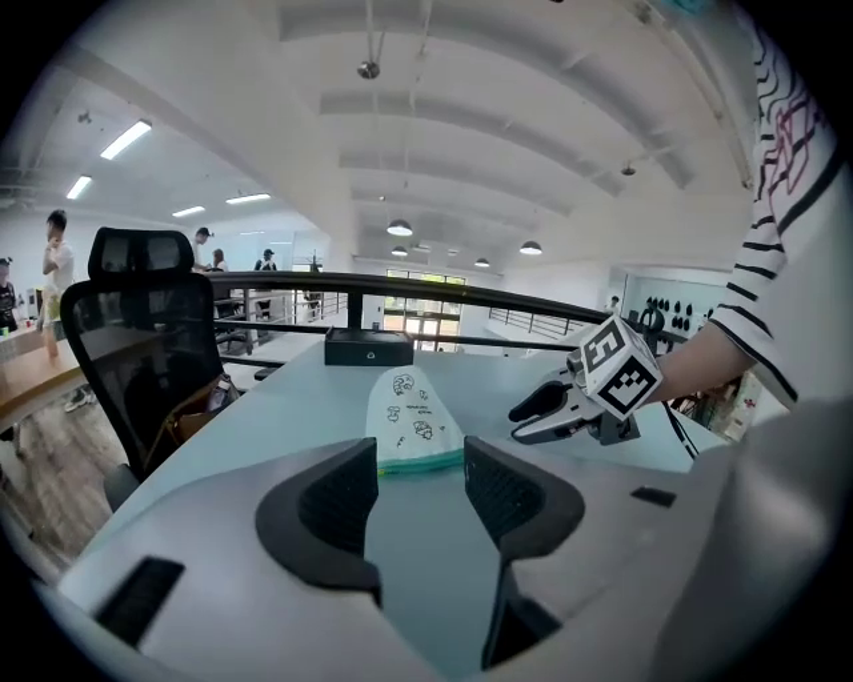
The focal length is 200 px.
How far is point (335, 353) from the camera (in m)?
0.506
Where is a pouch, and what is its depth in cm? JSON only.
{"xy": [411, 417], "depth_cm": 27.8}
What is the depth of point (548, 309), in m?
0.901
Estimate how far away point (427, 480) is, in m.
0.219
